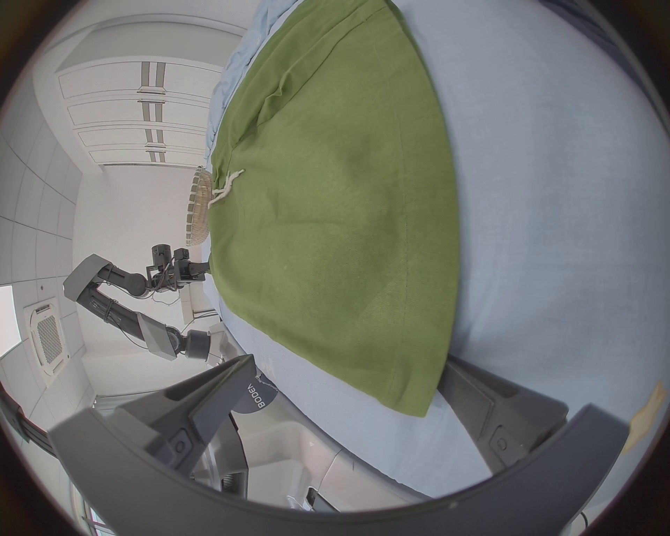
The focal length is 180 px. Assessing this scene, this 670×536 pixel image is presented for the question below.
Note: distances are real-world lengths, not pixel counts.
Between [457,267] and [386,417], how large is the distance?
0.096m

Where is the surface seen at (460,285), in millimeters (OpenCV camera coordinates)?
(49, 7, 62)

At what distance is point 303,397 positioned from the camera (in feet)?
0.519

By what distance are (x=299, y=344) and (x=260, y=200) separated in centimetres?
13.9

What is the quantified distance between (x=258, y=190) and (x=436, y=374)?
20.7cm

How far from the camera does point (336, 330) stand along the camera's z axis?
10.7 centimetres

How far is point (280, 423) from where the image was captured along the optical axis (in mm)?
160

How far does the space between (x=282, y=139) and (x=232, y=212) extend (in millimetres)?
136

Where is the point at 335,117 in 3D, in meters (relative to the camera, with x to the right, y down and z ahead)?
(0.001, -0.103, 0.101)

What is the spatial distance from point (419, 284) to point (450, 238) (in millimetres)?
24

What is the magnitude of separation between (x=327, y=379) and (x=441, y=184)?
0.482 feet

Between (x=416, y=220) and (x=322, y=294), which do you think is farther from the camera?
(x=322, y=294)

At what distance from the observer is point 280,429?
154 millimetres

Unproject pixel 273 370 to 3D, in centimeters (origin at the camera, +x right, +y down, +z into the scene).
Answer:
(-7.8, 13.1, 20.8)

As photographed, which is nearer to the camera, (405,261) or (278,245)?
(405,261)

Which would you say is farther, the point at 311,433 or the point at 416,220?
the point at 311,433

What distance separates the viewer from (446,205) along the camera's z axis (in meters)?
0.066

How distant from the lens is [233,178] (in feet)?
0.740

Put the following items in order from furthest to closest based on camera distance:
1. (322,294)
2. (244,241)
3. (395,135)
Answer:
(244,241) > (322,294) > (395,135)

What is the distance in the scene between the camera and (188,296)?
2.648 metres

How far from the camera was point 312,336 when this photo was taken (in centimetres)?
12.0

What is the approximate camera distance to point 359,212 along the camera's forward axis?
0.094 metres

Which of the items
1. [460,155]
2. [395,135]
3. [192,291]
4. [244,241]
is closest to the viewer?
[460,155]
